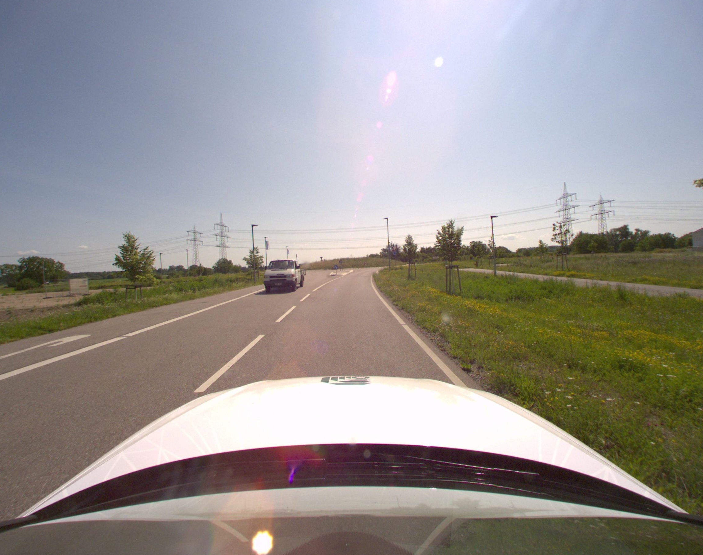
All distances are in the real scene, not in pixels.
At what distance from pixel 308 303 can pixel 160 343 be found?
20.2 ft

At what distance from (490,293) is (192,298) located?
15571 mm

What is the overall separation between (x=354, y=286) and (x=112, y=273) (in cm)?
1297

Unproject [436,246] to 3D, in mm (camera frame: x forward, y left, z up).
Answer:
(16565, -4701, 1731)

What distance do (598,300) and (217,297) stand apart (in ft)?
57.9

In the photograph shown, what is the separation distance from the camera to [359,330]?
682 centimetres

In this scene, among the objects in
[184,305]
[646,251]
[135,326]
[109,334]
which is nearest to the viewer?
[109,334]

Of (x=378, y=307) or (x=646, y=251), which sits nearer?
(x=378, y=307)

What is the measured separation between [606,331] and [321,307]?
26.0 ft

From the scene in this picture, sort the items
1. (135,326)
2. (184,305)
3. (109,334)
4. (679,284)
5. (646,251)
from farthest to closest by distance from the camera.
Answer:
(646,251) > (679,284) > (184,305) > (135,326) > (109,334)

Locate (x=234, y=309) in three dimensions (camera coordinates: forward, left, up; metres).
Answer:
(10.60, 4.19, -1.13)

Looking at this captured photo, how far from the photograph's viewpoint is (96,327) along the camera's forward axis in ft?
26.9

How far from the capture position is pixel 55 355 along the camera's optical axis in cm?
536

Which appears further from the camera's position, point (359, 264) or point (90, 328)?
point (359, 264)

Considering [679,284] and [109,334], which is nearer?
[109,334]

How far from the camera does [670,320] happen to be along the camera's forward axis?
27.9 feet

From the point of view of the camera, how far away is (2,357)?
17.6 feet

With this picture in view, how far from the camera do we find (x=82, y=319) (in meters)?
9.70

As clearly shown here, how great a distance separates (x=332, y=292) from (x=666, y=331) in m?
11.9

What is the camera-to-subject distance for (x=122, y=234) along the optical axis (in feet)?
48.6

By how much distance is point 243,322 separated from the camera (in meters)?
8.01

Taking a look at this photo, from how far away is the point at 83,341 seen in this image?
6546mm

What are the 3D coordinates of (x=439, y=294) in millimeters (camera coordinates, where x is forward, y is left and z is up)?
(11813, -3421, -654)
